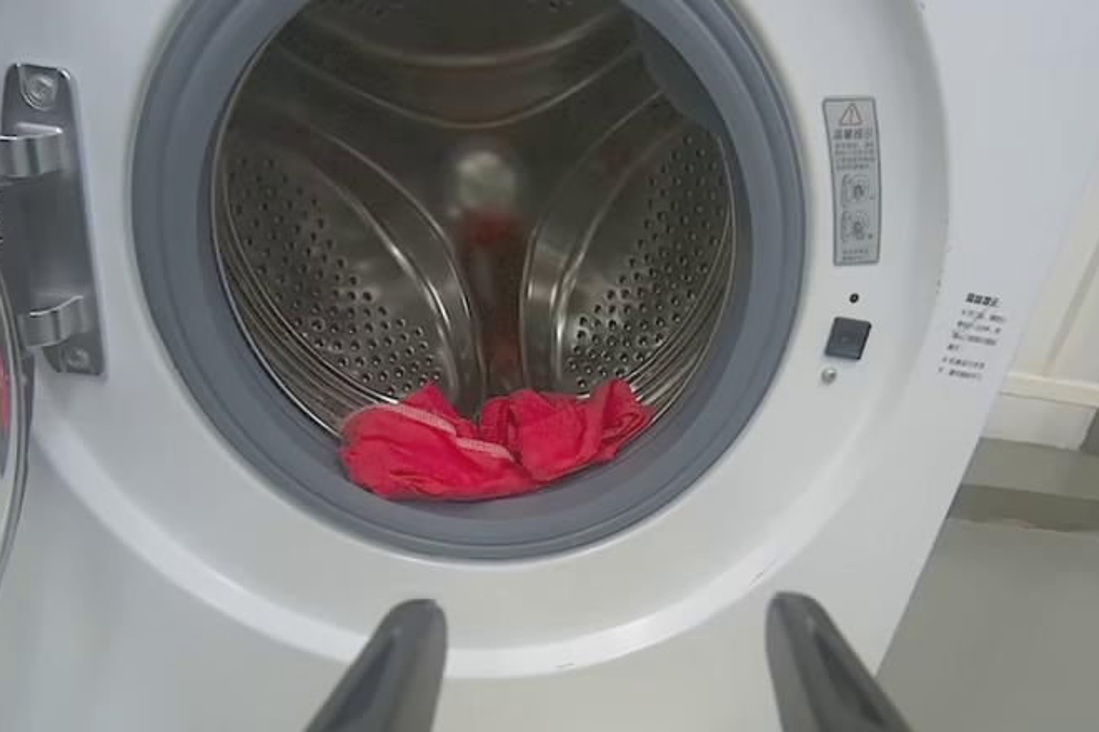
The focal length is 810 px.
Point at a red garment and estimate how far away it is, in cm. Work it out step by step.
Location: (413, 453)
Edge pixels: (341, 442), (629, 437)
Size in the image = sqrt((629 - 341)^2 + (442 - 437)^2) = 288 px
Physical size: about 18.0 cm
Depth = focal length * physical size / size in the image = 810 * 18.0 / 288 = 50.6 cm
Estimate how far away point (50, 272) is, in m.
0.37
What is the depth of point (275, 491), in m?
0.45
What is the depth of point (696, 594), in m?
0.51
